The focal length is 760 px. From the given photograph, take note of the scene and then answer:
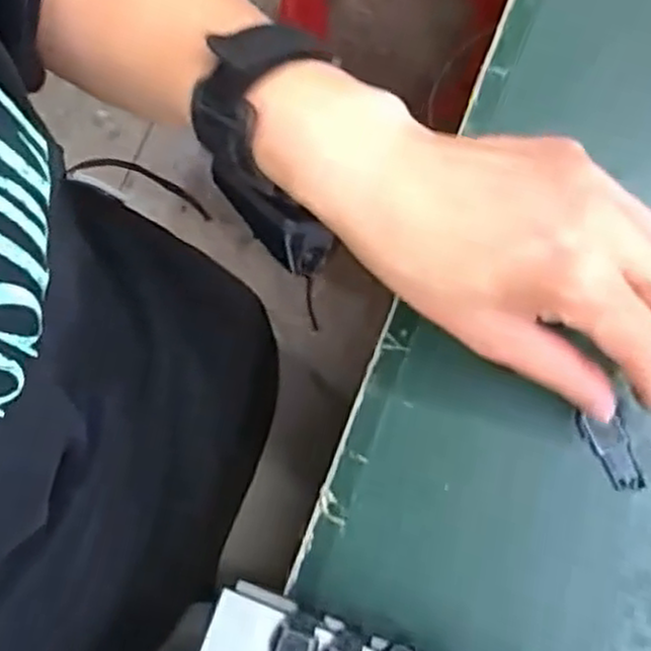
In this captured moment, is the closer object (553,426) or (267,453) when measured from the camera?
(553,426)

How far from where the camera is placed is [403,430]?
320mm

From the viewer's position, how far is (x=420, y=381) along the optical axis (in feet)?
1.06

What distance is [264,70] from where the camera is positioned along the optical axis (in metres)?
0.27

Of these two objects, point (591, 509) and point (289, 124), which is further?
point (591, 509)

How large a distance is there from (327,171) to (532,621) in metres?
0.19

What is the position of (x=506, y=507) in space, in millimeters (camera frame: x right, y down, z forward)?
(73, 73, 313)

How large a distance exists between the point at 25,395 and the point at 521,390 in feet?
0.63

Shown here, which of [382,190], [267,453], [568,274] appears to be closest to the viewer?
[568,274]

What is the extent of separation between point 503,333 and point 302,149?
3.80 inches

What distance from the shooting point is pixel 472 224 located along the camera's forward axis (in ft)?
0.80

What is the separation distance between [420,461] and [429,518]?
23 millimetres

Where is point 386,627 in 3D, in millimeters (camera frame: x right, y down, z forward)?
(24, 115, 304)

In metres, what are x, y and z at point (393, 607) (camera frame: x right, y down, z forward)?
(0.027, 0.108, 0.306)

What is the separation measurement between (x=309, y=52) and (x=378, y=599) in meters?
0.21

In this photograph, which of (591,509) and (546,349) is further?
(591,509)

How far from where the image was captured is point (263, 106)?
0.27 meters

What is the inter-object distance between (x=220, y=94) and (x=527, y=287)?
0.13 m

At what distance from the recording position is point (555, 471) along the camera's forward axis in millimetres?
313

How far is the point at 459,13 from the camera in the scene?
782mm

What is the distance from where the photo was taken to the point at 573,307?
241 mm

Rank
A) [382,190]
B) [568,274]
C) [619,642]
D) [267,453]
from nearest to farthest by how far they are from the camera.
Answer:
[568,274] < [382,190] < [619,642] < [267,453]

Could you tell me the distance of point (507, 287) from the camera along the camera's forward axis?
0.800 feet
